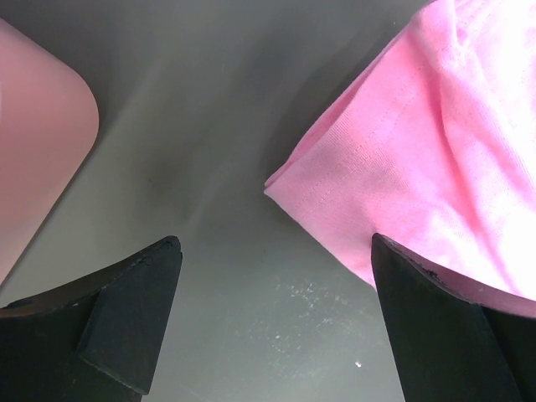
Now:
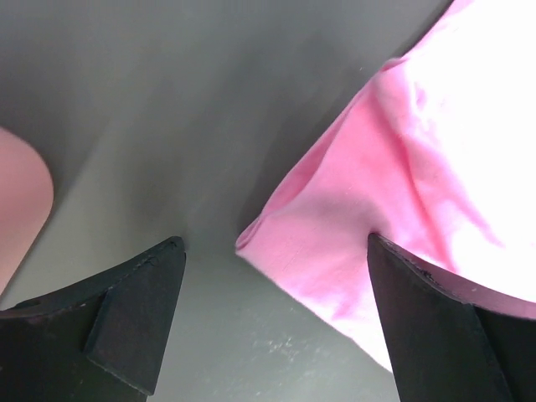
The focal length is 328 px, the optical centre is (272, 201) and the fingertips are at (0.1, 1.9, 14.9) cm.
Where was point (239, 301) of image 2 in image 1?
[264, 242]
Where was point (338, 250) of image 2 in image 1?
[361, 200]
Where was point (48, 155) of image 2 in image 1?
[96, 90]
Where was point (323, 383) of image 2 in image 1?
[341, 331]
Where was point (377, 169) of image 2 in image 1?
[405, 114]
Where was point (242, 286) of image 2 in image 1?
[268, 227]
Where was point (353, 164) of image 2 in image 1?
[381, 106]
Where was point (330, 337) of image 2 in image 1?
[350, 285]
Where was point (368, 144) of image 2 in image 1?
[402, 87]
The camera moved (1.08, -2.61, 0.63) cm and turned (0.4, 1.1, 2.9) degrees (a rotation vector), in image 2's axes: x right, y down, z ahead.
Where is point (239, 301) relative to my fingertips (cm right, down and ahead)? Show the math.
In image 1: (264, 242)
Lens distortion: small
Without the rotation = (264, 242) rotated by (-0.4, -1.1, -2.9) degrees = (260, 245)
Shift in y = 245 − 301 = -56 px
Pixels from centre = 245 − 201 = 44 px
Depth = (focal length × move down − pixels from centre × move ahead) / shift = (328 × (-2.61) − 44 × 0.63) / (-56) = (-856.08 − 27.72) / (-56) = -883.8 / (-56) = 15.8 cm
Right of the camera = (x − centre x) × depth / focal length = (239 − 272) × 15.8 / 328 = -1.6 cm
Down from the camera = (y − centre y) × depth / focal length = (301 − 201) × 15.8 / 328 = 4.8 cm
Offset = (right, down, depth) − fingertips = (-1.6, 4.8, 15.8) − (0.1, 1.9, 14.9) = (-1.7, 2.9, 0.9) cm
Would the fingertips close on that exact spot? no
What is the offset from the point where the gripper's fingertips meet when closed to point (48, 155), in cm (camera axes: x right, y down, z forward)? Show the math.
In image 1: (96, 90)
Lens distortion: small
Without the rotation = (96, 90) rotated by (-0.4, -1.1, -2.9) degrees = (83, 101)
Shift in y = 101 − 155 = -54 px
Pixels from centre = 101 − 201 = -100 px
Depth = (focal length × move down − pixels from centre × move ahead) / shift = (328 × (-2.61) − (-100) × 0.63) / (-54) = (-856.08 − (-63)) / (-54) = -793.08 / (-54) = 14.7 cm
Right of the camera ≈ -10.2 cm
Down from the camera ≈ -2.1 cm
Offset = (right, down, depth) − fingertips = (-10.2, -2.1, 14.7) − (0.1, 1.9, 14.9) = (-10.3, -4.0, -0.2) cm
Would the fingertips close on that exact spot? no
